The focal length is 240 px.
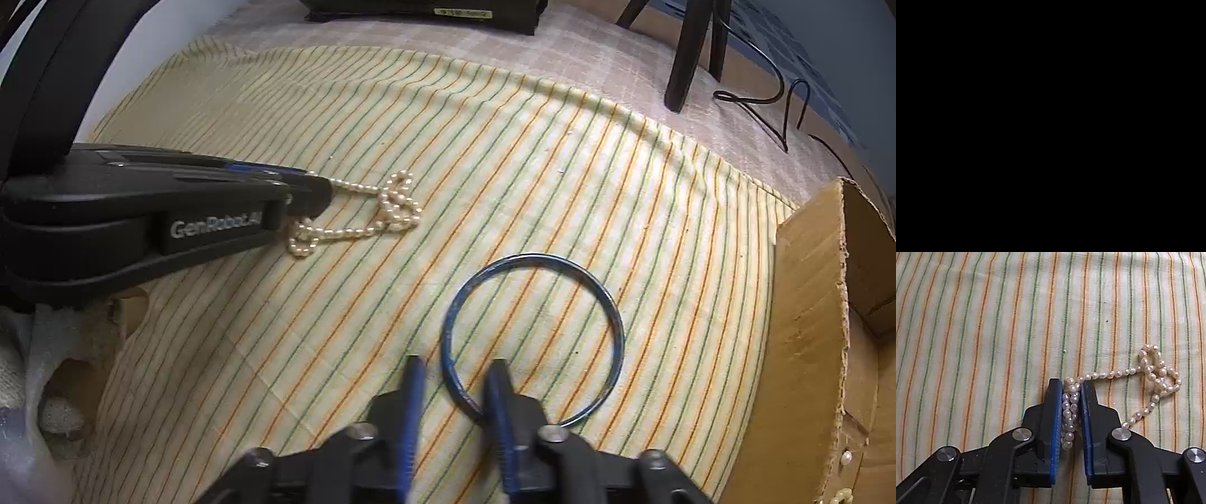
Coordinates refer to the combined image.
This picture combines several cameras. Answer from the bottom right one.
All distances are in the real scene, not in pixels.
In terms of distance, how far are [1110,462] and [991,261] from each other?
12.5 cm

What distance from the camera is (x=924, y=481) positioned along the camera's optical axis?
0.06 m

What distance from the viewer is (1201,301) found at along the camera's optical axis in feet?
0.43

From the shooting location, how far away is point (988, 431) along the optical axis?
120 millimetres

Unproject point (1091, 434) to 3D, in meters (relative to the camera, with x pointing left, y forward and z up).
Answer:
(-0.014, 0.083, -0.020)

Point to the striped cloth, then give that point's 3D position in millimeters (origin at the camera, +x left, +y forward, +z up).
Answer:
(910, 313), at (86, 126, 34)

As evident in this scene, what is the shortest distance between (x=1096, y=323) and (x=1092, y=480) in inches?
3.37

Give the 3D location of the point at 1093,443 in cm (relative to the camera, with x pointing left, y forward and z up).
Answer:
(-1.4, 7.9, -2.2)

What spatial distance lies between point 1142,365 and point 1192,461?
7.1 centimetres

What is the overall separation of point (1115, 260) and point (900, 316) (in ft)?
0.46

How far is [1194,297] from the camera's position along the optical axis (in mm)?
132

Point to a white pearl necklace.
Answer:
(1159,376)

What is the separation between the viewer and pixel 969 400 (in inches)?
4.82

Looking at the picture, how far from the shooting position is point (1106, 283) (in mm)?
132

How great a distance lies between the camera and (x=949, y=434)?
0.12 metres

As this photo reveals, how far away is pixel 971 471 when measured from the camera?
0.07 metres
